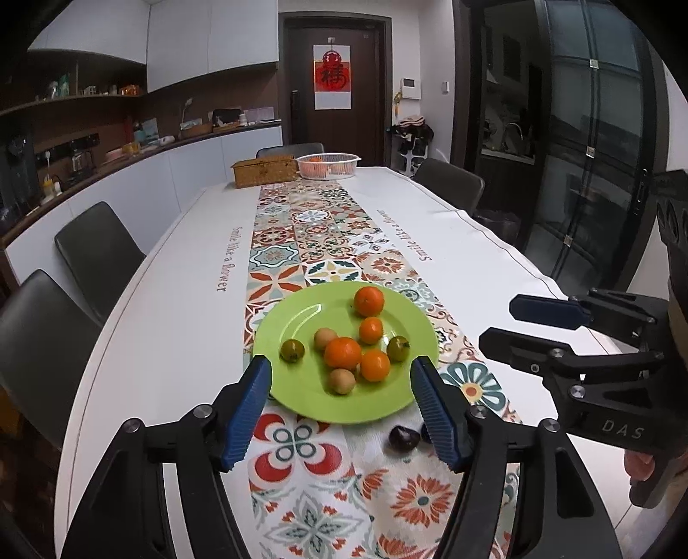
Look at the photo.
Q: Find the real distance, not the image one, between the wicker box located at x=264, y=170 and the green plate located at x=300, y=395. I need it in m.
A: Roughly 0.946 m.
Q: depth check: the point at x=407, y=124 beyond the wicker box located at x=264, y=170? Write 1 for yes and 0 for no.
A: 1
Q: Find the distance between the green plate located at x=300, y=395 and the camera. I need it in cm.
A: 25.3 cm from the camera.
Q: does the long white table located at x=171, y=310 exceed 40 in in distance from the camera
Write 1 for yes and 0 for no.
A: 0
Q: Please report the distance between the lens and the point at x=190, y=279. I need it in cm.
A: It's about 45.4 cm away.
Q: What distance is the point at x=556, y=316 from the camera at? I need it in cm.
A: The camera is 13.0 cm from the point at x=556, y=316.
